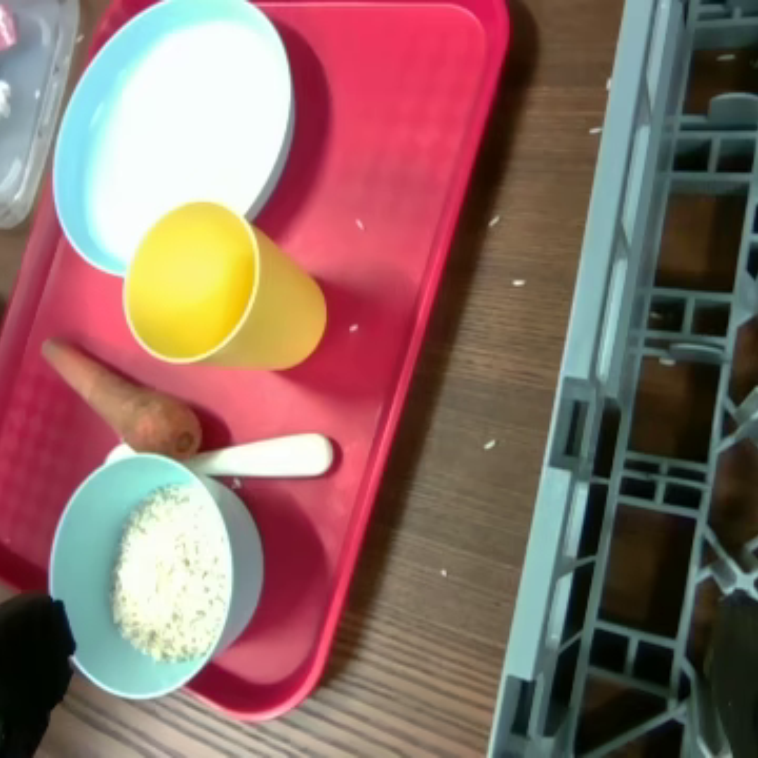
Going sideways, which direction moves the gripper away from the white spoon at (x=295, y=455): right or left?
right
Using the white spoon at (x=295, y=455) as the anchor, which vertical direction in the image is the red tray at (x=394, y=60)? Answer up or down.
up
